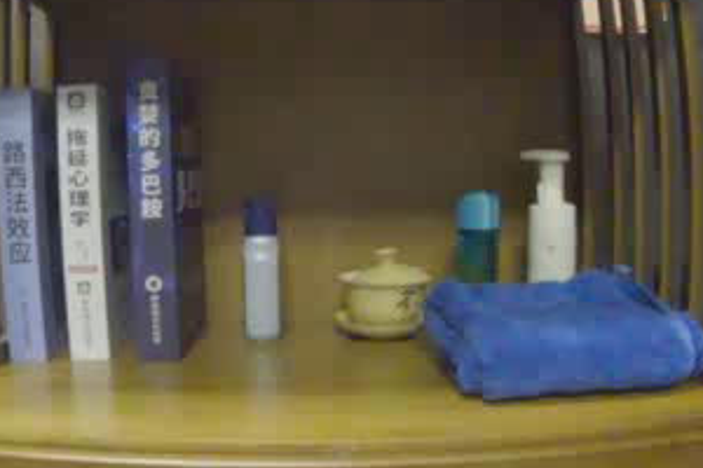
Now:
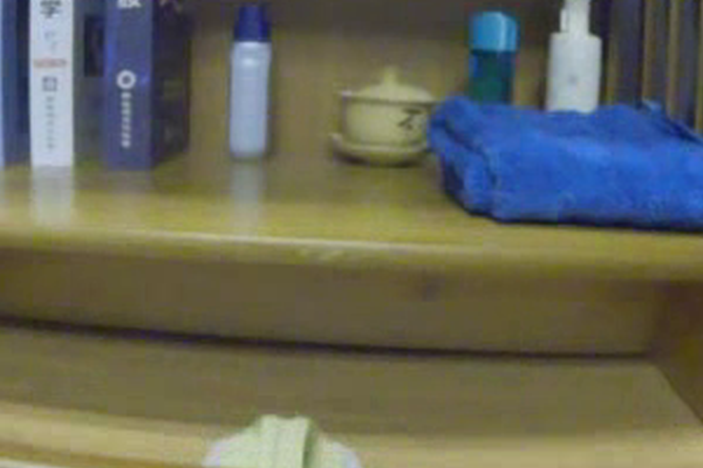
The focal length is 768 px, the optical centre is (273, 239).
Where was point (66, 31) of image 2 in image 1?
[95, 239]
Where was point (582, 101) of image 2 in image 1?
[560, 269]
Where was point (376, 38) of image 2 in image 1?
[371, 218]
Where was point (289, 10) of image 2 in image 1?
[292, 193]
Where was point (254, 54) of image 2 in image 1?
[264, 248]
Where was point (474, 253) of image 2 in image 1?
[470, 439]
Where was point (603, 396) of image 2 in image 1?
out of view
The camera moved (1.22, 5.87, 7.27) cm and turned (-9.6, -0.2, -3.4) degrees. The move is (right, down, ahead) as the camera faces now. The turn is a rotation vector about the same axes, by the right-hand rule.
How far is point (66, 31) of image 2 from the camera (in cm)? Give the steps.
In image 1: (95, 239)
Lens distortion: too large to triangulate
Depth ≈ 51.6 cm
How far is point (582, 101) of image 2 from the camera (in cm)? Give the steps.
In image 1: (560, 269)
Lens distortion: too large to triangulate
Depth ≈ 58.3 cm
